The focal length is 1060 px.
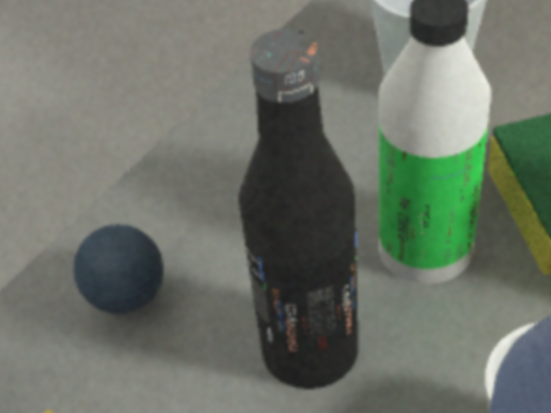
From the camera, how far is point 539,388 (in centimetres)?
32.5

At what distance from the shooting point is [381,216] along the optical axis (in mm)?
661

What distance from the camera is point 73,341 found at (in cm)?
66.8

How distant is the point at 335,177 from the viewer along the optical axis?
525 mm

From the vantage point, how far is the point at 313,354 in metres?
0.603

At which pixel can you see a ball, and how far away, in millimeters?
(118, 269), 640 millimeters
